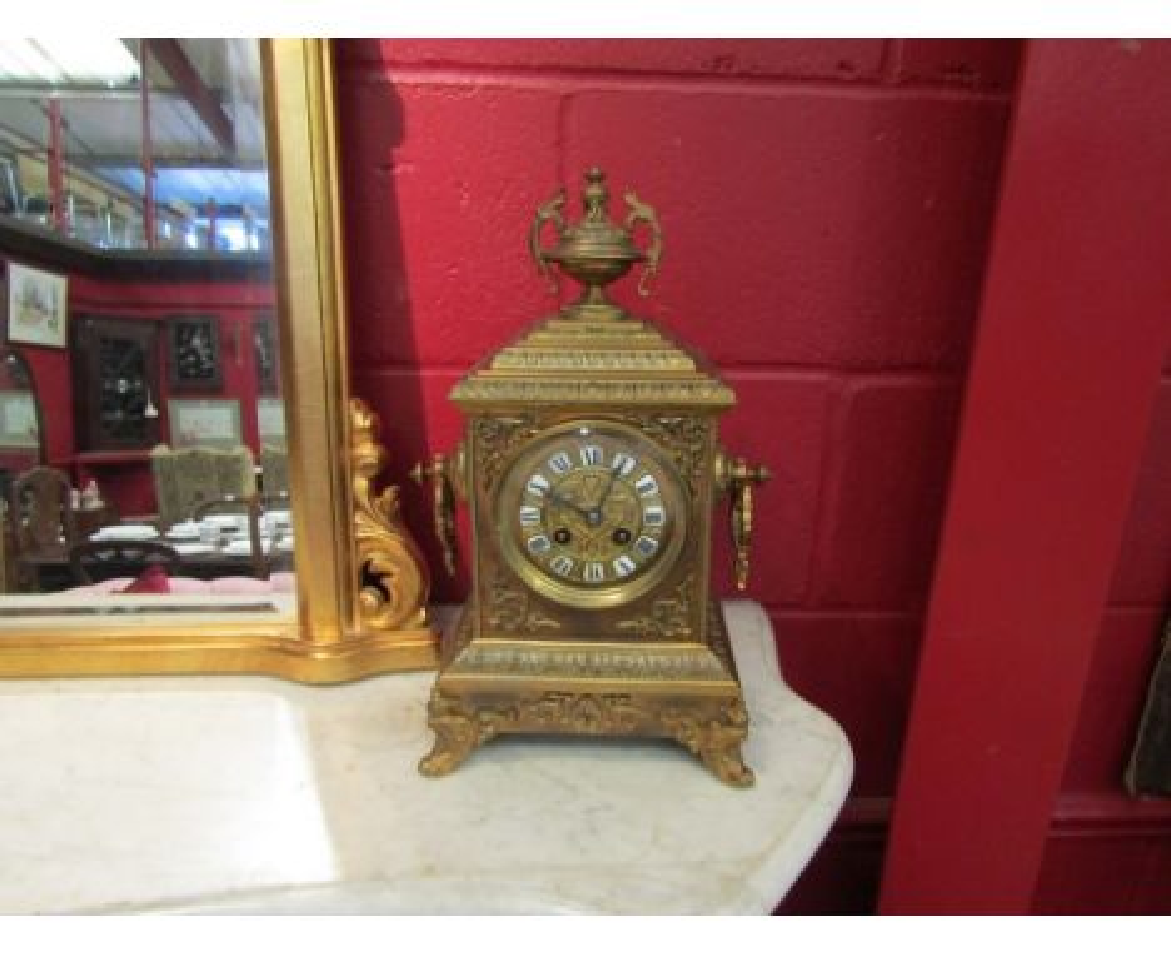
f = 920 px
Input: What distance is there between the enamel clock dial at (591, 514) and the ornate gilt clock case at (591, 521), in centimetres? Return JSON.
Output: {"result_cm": 0.5}
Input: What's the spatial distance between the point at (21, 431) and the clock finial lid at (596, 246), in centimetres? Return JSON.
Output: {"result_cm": 50.4}
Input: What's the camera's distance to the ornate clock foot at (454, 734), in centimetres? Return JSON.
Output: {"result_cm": 63.8}
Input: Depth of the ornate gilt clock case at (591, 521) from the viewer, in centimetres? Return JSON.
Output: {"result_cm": 62.9}
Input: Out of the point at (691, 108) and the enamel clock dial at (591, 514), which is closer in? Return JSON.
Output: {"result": "enamel clock dial at (591, 514)"}
